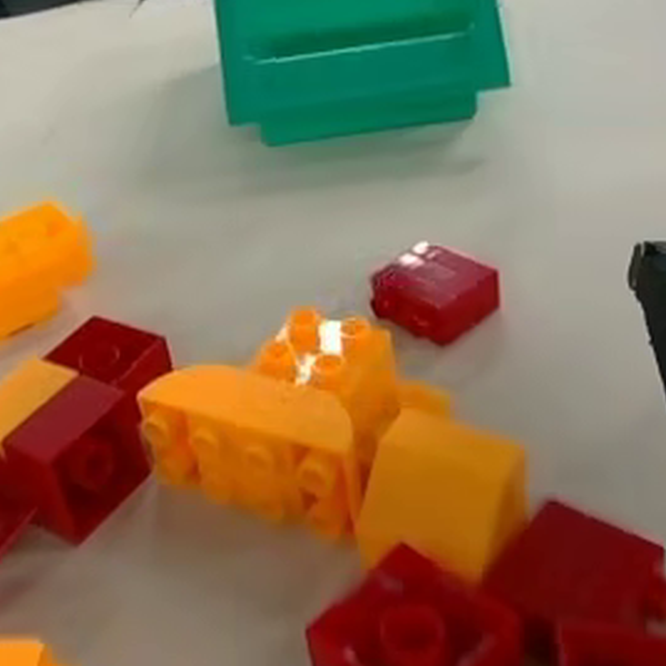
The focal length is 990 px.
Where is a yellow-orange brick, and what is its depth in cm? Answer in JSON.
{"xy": [448, 485], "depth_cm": 21.9}
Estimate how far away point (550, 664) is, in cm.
19.8
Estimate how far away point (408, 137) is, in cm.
43.4
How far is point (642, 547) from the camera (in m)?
0.211
